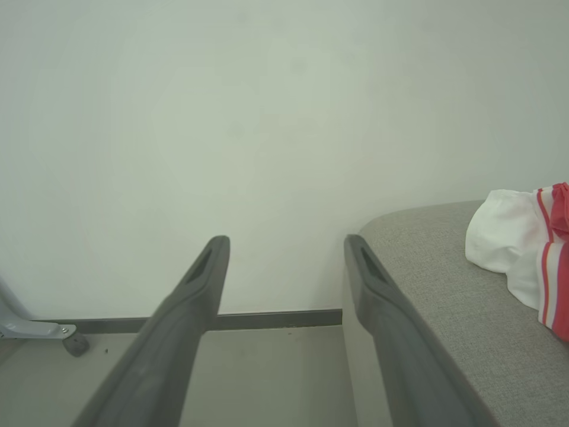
Pixel (559, 293) and pixel (239, 402) differ in depth, and the closer of them is pixel (559, 293).
Pixel (34, 287) and pixel (358, 228) differ in depth, and the closer of them is pixel (358, 228).
The real-world distance between pixel (34, 287) and pixel (54, 174) is approximately 34.2 centimetres.
Measured in 3D, the distance from pixel (358, 228) to pixel (239, 402) is 42.0 centimetres.
Along the camera's viewing axis, pixel (54, 174) is 58.9 centimetres out.
From the viewpoint of this photo, pixel (46, 203) is 61.9 centimetres away.
